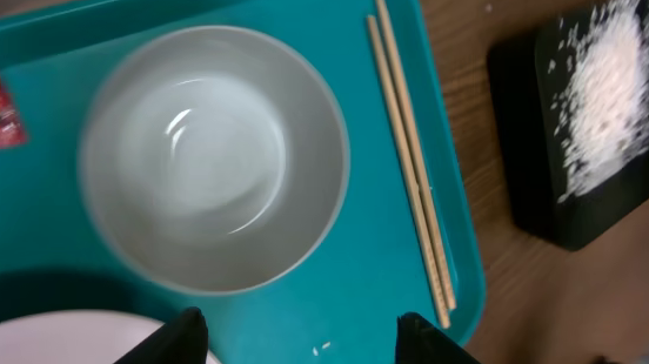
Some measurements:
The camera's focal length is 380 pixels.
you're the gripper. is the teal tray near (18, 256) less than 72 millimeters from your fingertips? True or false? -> false
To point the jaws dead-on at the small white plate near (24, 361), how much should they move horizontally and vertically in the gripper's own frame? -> left 133 millimeters, down 80 millimeters
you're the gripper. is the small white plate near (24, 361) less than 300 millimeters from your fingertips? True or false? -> true
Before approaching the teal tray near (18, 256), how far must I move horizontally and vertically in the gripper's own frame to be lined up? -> left 136 millimeters, down 35 millimeters
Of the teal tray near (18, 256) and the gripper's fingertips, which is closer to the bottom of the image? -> the gripper's fingertips
